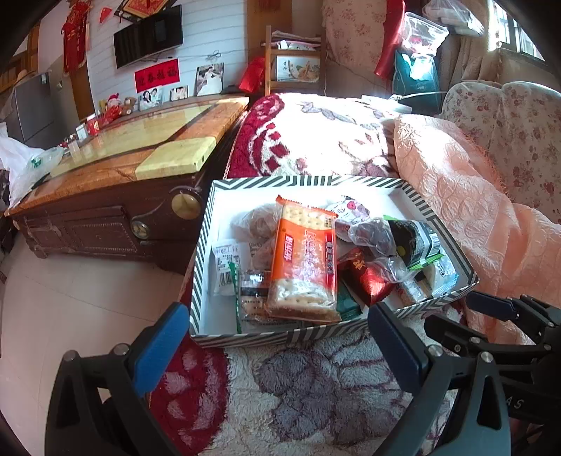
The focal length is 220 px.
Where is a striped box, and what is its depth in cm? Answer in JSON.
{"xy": [245, 339], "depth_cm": 15.0}
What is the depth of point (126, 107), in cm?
138.1
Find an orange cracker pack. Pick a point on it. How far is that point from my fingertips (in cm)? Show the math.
Where the fingertips would meet: pixel (277, 297), depth ≈ 13.1 cm
Orange cracker pack: pixel (305, 260), depth ≈ 17.7 cm
Ahead = object depth - fingertip depth = 17.7 - 13.1 = 4.6 cm
Right of the fingertips ≈ 2.3 cm
Down from the fingertips ≈ -1.9 cm
Distance = sqrt(ahead^2 + right^2 + down^2) = sqrt(4.6^2 + 2.3^2 + (-1.9)^2) = 5.5 cm
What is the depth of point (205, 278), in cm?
20.8
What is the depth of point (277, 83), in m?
1.04
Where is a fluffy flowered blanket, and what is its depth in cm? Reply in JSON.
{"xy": [315, 386], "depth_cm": 14.8}
